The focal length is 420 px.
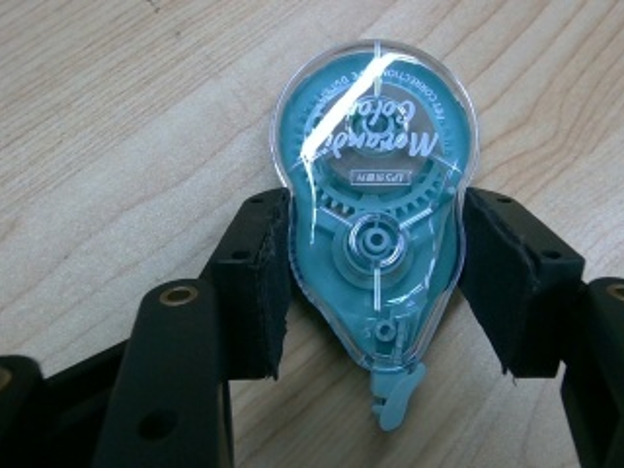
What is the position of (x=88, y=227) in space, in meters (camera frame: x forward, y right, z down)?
(0.114, -0.057, -0.002)

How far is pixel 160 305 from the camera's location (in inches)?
2.73

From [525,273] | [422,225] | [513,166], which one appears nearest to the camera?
[525,273]

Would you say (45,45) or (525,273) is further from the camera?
(45,45)

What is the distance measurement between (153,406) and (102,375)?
0.074ft

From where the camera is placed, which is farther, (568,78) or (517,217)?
(568,78)

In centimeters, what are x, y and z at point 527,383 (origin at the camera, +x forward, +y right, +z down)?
(10.0, 5.4, 3.7)

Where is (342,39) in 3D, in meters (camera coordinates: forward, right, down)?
(0.123, 0.009, -0.057)

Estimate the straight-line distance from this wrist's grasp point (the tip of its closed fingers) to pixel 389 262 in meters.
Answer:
0.023

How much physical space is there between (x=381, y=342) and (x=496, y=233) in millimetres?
32

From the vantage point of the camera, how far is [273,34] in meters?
0.124

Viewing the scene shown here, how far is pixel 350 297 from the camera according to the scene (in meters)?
0.089

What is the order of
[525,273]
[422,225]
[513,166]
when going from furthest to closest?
1. [513,166]
2. [422,225]
3. [525,273]

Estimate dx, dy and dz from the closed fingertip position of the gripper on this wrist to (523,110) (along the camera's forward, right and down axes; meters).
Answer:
(0.006, 0.041, -0.038)

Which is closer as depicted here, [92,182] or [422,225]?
[422,225]

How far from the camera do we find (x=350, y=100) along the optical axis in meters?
0.094

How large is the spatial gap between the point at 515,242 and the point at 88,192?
0.105m

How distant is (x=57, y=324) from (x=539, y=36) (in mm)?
155

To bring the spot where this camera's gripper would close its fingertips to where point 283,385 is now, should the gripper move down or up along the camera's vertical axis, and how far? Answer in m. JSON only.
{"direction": "down", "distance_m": 0.035}

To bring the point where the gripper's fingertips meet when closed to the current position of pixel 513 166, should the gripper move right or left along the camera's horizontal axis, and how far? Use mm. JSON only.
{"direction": "right", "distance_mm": 37}

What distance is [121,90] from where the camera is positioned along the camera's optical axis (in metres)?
0.122

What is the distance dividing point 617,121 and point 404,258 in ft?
0.271

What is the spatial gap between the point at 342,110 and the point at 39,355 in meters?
0.093

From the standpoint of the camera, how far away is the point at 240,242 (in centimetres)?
7.6

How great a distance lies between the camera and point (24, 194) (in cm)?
11.6

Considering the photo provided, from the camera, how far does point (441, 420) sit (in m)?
0.100

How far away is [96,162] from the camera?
0.117 m
